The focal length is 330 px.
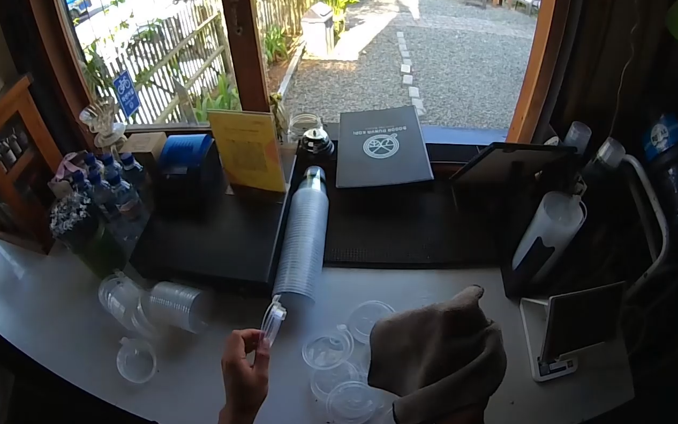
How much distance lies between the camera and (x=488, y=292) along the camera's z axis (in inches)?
27.00

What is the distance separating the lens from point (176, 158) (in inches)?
27.63

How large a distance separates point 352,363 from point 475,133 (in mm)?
842

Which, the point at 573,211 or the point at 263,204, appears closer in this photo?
the point at 573,211

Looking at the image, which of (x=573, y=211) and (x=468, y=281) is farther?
(x=468, y=281)

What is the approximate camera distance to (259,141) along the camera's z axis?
650 millimetres

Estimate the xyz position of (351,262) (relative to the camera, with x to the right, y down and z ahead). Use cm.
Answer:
(3.0, 11.9, 76.5)

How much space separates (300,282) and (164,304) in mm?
278

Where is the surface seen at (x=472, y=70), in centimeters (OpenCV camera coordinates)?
(173.1, -175.5, 368.0)

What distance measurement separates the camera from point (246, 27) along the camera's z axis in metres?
0.683

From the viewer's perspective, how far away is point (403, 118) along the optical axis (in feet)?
3.070

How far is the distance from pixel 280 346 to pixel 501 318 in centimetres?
47.7

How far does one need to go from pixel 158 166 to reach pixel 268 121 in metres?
0.318

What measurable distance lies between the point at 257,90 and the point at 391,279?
1.923ft

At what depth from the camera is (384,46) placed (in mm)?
4130

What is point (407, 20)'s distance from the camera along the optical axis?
492.8cm

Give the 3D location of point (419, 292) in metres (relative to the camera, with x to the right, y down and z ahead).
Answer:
(0.174, 0.178, 0.689)

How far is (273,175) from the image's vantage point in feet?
2.370

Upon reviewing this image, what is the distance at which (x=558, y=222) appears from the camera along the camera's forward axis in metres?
0.524

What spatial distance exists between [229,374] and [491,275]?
0.597m
